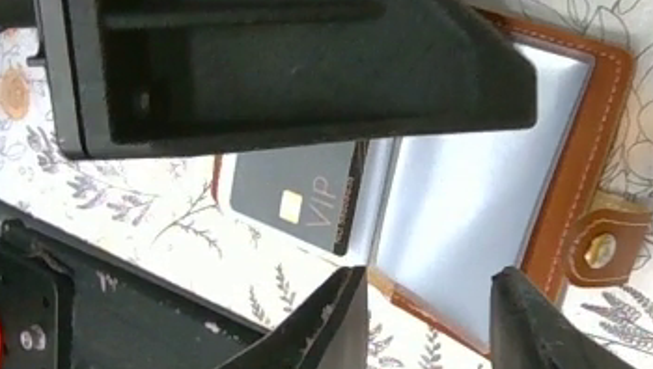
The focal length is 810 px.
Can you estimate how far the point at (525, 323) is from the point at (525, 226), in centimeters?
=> Around 12.7 cm, point to point.
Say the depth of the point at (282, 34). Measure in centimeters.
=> Depth: 15.1 cm.
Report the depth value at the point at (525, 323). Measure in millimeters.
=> 108 mm.
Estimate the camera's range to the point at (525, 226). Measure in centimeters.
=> 23.0 cm, roughly.
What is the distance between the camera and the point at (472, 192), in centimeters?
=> Around 24.7 cm.
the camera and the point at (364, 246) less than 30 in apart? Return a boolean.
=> True
